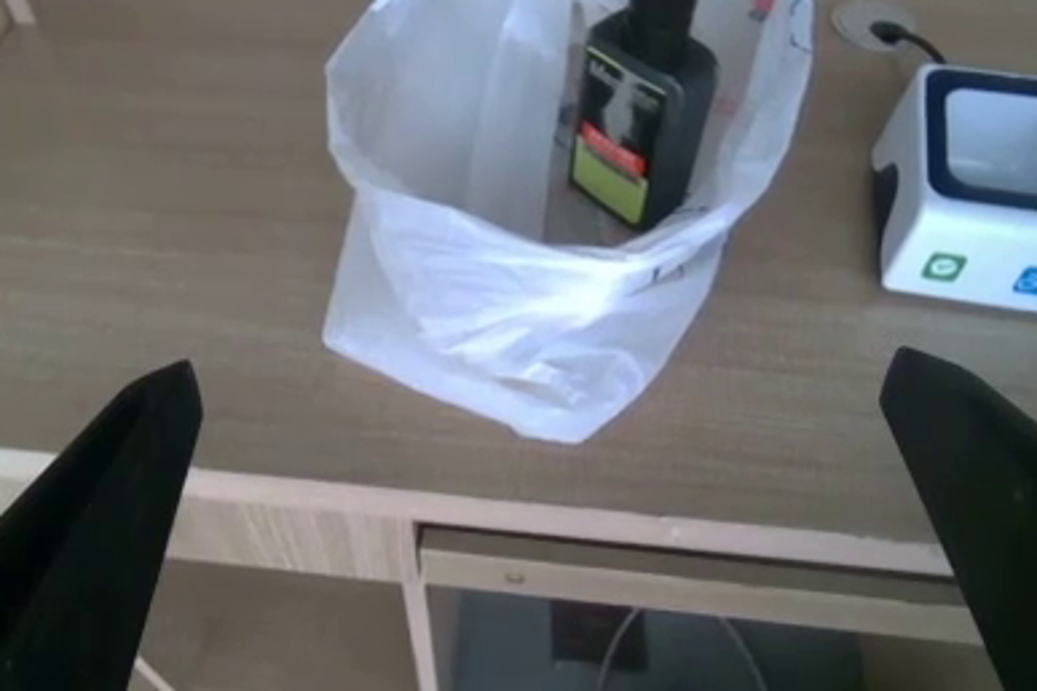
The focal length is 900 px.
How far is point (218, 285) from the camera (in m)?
0.459
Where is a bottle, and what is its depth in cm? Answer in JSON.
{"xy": [649, 81], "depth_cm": 40.5}
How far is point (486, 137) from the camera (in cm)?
48.4
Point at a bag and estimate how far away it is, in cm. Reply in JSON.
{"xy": [513, 303], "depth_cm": 34.9}
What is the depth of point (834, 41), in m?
0.573
